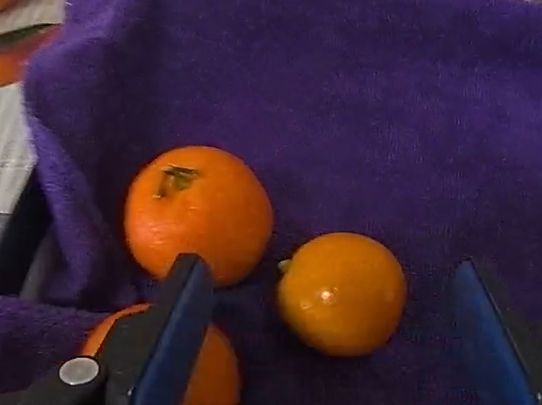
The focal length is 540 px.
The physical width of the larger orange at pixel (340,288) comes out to 0.033 m.
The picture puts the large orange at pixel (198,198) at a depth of 0.138 m.
